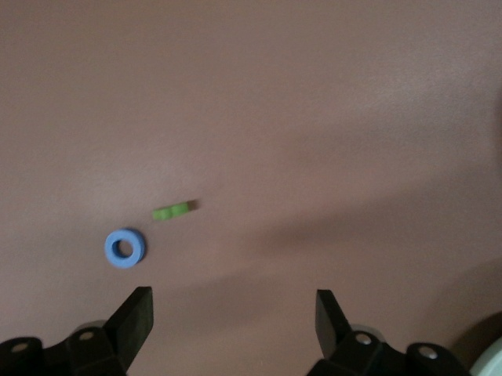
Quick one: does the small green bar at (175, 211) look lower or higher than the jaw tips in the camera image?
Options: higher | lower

higher

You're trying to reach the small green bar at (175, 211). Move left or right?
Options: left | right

left

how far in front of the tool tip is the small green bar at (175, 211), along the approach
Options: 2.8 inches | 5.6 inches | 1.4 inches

2.8 inches

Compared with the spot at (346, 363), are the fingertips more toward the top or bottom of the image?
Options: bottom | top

top

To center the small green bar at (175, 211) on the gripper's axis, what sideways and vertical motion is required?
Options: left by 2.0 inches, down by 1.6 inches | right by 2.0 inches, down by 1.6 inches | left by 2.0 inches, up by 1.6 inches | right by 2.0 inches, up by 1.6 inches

left by 2.0 inches, up by 1.6 inches

